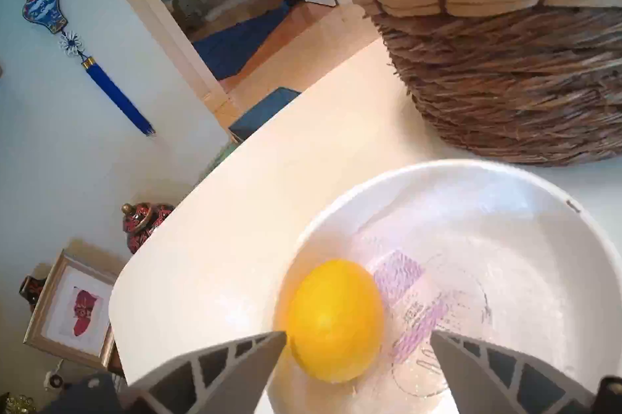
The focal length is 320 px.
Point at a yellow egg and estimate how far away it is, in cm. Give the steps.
Pixel: (335, 311)
Endpoints: (333, 382), (337, 259)
Apparent size = sqrt((337 - 333)**2 + (382 - 259)**2) = 123 px
Real size ~ 5.3 cm
Depth = focal length * real size / apparent size = 320 * 5.3 / 123 = 13.8 cm
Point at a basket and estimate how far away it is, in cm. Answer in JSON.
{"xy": [540, 52], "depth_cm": 12.5}
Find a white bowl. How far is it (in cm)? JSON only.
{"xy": [479, 250], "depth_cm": 15.7}
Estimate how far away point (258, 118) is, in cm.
146.5
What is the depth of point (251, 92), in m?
2.389
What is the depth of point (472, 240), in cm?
15.9
